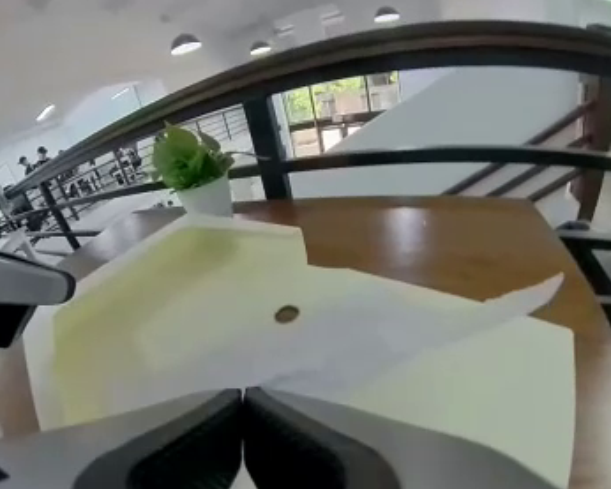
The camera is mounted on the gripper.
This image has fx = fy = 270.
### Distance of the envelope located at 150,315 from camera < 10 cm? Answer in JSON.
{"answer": false}

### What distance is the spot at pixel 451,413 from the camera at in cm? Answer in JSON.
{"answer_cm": 16.8}

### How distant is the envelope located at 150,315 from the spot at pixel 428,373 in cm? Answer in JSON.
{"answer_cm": 29.8}

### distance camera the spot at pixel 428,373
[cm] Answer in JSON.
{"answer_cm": 19.9}

